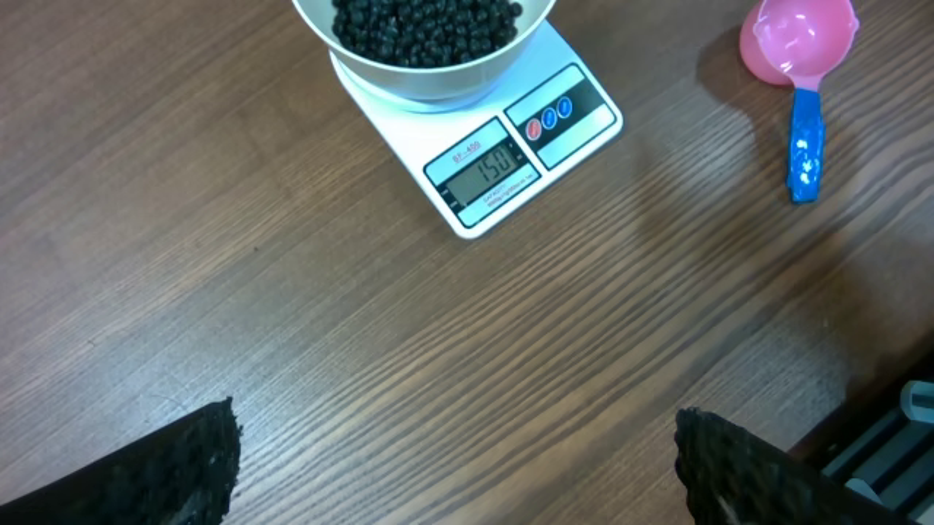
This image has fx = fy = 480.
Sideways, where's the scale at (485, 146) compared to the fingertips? right: 1.1cm
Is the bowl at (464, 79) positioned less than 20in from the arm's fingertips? yes
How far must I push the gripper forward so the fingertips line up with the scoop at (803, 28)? 30.7cm
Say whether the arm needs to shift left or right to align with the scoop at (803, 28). right
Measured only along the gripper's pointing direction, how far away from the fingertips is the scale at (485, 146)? 26.8cm
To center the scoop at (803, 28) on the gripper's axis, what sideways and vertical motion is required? right: 24.0cm / up: 7.6cm
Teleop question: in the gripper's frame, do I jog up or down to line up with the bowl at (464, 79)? up
